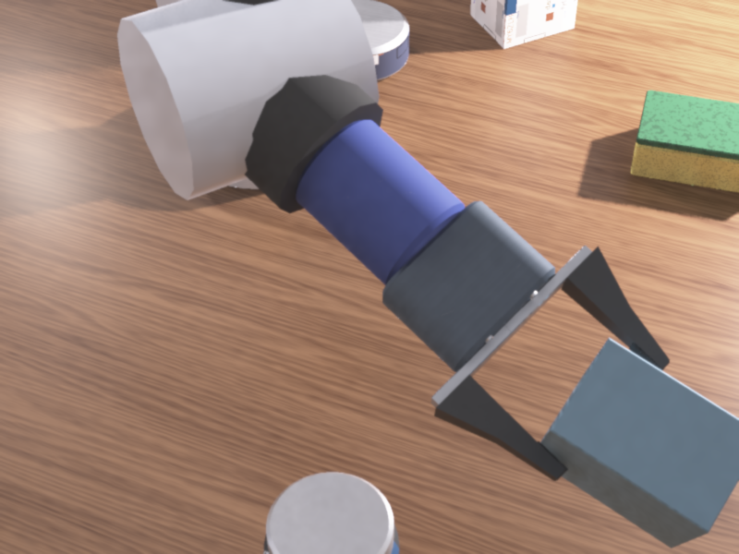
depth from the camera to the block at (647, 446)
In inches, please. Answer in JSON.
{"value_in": 22.9}
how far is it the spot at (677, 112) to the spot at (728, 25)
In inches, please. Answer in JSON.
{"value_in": 7.8}
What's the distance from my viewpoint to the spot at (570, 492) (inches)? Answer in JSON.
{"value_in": 28.7}
